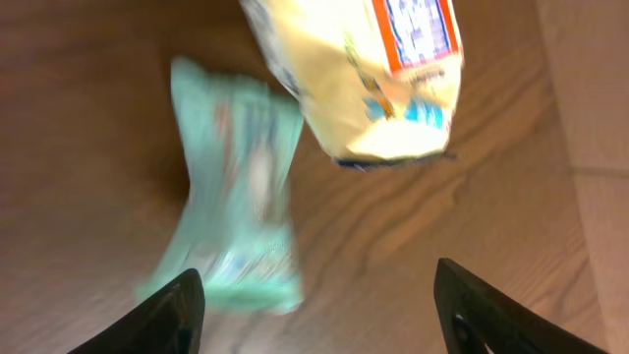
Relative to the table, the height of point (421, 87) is 60 millimeters.
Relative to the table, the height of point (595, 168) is 20 millimeters.
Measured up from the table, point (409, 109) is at 66 millimeters.
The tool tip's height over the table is 112 millimeters.
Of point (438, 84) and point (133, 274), point (133, 274) is lower.
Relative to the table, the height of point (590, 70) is 27 millimeters.
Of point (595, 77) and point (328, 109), point (595, 77) is lower.
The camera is 194 millimeters above the table.
